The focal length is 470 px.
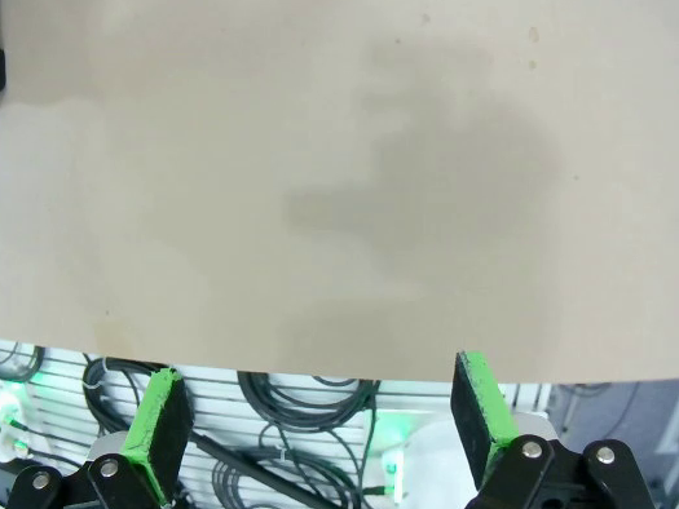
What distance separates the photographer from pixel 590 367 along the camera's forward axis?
0.37 metres

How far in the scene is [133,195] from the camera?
1.213 feet

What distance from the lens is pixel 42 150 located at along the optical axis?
0.37 meters

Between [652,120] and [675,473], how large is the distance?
187.4 cm

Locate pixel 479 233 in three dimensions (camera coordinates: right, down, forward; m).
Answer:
(0.106, -0.016, 0.344)

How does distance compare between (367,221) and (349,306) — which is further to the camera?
(349,306)

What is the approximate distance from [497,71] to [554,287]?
0.17 metres

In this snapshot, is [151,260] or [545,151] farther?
[151,260]

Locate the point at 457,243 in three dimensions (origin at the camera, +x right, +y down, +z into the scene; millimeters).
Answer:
(90, -9, 349)

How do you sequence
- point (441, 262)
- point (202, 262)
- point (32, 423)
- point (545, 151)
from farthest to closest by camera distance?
1. point (32, 423)
2. point (202, 262)
3. point (441, 262)
4. point (545, 151)

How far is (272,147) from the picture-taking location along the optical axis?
1.123ft

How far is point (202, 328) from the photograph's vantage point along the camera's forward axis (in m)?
0.40

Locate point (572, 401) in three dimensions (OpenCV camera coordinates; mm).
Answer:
(773, 476, 1361)

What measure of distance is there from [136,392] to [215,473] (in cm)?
18.3

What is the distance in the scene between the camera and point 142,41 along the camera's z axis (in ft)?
1.06

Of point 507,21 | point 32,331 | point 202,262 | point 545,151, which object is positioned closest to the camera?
point 507,21

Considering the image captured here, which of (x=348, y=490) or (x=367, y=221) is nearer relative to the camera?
(x=367, y=221)

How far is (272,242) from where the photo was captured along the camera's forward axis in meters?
0.37

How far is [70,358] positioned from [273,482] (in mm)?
365

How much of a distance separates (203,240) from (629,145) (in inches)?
13.75

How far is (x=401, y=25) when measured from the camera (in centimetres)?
30.1

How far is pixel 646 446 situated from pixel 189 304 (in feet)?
5.87

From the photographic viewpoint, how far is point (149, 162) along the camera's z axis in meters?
0.36
